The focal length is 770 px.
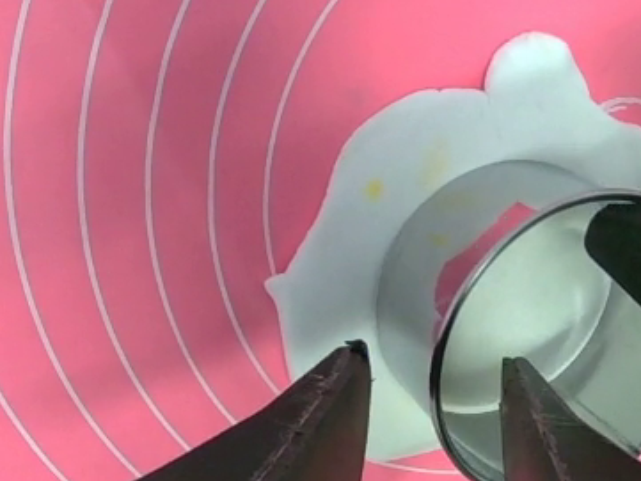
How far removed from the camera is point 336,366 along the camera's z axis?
13.4 centimetres

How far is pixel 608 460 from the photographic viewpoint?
3.35 inches

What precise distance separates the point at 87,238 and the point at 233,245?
28mm

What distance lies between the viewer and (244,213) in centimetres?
16.7

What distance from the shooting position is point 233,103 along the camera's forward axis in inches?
6.22

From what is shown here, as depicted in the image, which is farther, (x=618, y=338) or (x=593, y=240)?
(x=618, y=338)

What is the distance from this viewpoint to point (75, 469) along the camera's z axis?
177 mm

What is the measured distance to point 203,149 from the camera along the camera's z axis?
0.524 feet

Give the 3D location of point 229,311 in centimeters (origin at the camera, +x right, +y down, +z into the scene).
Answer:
(-1.9, 1.6, 17.4)

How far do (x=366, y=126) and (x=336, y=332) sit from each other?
4.8 centimetres

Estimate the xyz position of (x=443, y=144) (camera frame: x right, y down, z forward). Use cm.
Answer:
(2.8, -2.1, 17.2)

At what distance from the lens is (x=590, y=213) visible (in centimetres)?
17.2

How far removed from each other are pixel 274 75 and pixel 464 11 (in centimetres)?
4.3

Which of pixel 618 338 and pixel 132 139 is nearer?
pixel 132 139

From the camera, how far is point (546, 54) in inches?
6.75

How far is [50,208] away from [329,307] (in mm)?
61

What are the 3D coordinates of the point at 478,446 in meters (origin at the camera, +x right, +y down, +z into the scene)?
(0.037, 0.048, 0.173)

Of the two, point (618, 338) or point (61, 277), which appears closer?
point (61, 277)

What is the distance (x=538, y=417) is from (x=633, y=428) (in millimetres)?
82

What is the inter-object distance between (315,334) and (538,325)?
56 mm

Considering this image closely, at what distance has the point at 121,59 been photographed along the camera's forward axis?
0.491 ft
